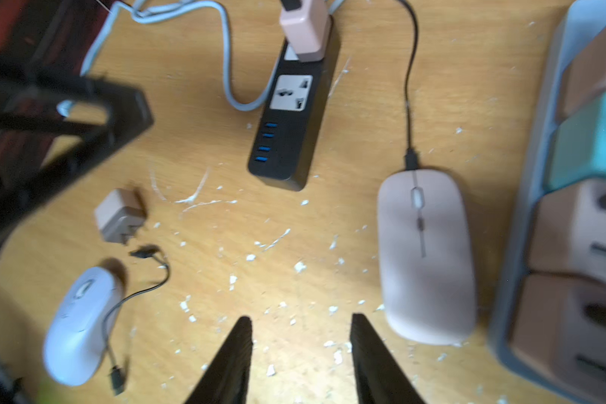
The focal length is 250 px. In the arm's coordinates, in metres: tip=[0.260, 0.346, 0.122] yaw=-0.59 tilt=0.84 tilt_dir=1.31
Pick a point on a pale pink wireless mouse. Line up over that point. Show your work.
Pale pink wireless mouse: at (424, 242)
Going straight down, the gripper lands at: (345, 300)
Gap right in the picture ≈ 0.060 m
Gap up in the picture ≈ 0.039 m
Picture right, in the arm's axes = (cos(yaw), sin(yaw)) = (cos(-0.59), sin(-0.59)) = (0.831, -0.556)
Picture up, in the arm's axes = (-sin(yaw), cos(yaw)) = (0.556, 0.831)
Move = gap right × picture right + gap up × picture up = 0.060 × (0.831, -0.556) + 0.039 × (0.556, 0.831) = (0.072, -0.001) m
Goal = tip + move = (0.260, 0.346) + (0.072, -0.001) = (0.332, 0.345) m
Length of the move = √(0.072² + (-0.001)²) = 0.072 m
Lined up before moving (within 0.02 m)? 0.072 ≥ 0.02, so no
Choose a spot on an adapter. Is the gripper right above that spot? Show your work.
Adapter: at (288, 129)
Going straight down, the gripper lands at: (345, 300)
Gap right in the picture ≈ -0.037 m
Gap up in the picture ≈ 0.131 m
Picture right, in the arm's axes = (cos(yaw), sin(yaw)) = (cos(-0.59), sin(-0.59)) = (0.831, -0.556)
Picture up, in the arm's axes = (-sin(yaw), cos(yaw)) = (0.556, 0.831)
Move = gap right × picture right + gap up × picture up = -0.037 × (0.831, -0.556) + 0.131 × (0.556, 0.831) = (0.042, 0.129) m
Goal = tip + move = (0.260, 0.346) + (0.042, 0.129) = (0.302, 0.475) m
Length of the move = √(0.042² + 0.129²) = 0.136 m
Lined up (within 0.02 m)? 0.136 ≥ 0.02, so no
